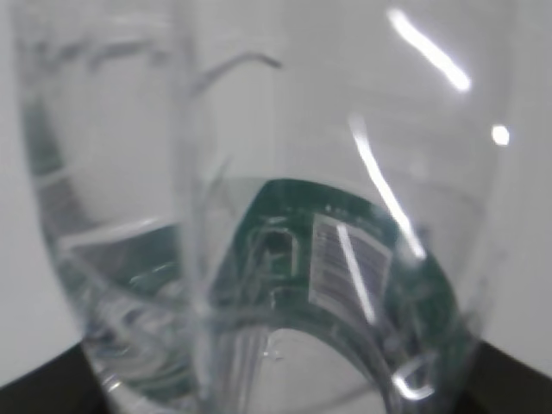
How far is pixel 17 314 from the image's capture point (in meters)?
0.33

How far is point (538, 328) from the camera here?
0.31m

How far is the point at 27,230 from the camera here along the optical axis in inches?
13.07

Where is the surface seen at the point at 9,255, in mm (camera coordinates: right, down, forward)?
(-197, 47, 314)

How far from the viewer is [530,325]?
309 millimetres

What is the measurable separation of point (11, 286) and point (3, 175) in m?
0.08

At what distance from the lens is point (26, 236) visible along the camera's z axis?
330mm

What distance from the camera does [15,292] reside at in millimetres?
322

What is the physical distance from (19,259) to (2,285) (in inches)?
0.87

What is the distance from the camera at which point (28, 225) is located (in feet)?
1.09

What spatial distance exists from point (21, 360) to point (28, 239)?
0.311 ft

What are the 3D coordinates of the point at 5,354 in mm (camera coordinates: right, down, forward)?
(-201, 119, 313)

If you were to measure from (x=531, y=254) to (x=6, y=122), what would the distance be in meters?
0.39

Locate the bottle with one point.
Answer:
[276,258]

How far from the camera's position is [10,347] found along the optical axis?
1.044 feet
